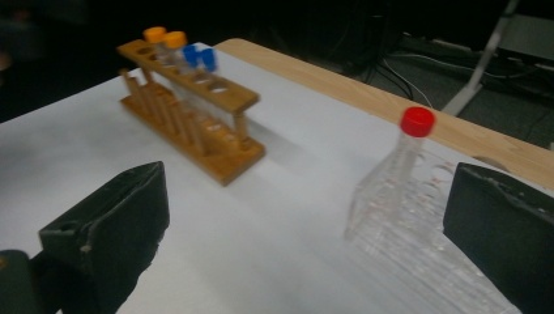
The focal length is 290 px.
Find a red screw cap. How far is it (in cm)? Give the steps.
Location: (418, 118)
Edge pixels: (404, 116), (432, 127)
Size in pixels = sqrt((432 - 404)^2 + (127 - 116)^2) = 30 px
Physical size ≈ 1.8 cm
Distance from the camera = focal length * physical size / size in pixels = 290 * 1.8 / 30 = 17.4 cm
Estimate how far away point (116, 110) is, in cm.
43.2
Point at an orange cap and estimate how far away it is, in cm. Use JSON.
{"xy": [154, 33], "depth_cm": 31.2}
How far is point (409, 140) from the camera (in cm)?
19.0
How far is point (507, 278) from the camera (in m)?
0.068
